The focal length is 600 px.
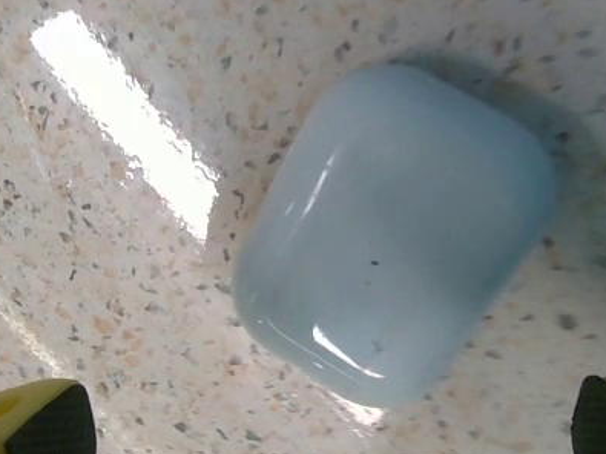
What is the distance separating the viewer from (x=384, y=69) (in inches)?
4.15

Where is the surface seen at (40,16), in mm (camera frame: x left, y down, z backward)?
(53, -43, -121)

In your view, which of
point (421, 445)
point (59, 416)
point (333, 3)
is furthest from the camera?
point (421, 445)

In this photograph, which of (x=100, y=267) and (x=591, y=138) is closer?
(x=591, y=138)

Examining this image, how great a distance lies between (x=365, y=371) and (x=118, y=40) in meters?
0.080

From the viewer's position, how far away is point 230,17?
113 millimetres

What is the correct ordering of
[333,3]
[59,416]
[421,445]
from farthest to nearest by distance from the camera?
[421,445] → [333,3] → [59,416]

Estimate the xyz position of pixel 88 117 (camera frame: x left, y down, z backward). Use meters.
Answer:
(0.045, -0.023, -0.126)

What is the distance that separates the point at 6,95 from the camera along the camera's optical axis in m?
0.129

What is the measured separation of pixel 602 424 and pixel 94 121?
0.108 metres

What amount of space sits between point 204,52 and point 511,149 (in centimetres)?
6.1

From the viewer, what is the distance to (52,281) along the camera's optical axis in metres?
0.142

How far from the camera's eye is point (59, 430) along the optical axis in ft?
0.282

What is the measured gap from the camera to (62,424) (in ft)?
0.285

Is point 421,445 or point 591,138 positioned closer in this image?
point 591,138

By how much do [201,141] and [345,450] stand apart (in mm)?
76

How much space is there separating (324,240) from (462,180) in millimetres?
26

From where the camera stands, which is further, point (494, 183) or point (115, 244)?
point (115, 244)

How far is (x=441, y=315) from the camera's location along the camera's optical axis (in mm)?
104

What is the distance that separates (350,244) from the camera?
10.4 cm

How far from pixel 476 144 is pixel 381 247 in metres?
0.023

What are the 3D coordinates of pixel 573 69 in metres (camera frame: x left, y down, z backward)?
(-0.048, -0.028, -0.102)

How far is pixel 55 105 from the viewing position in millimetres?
127
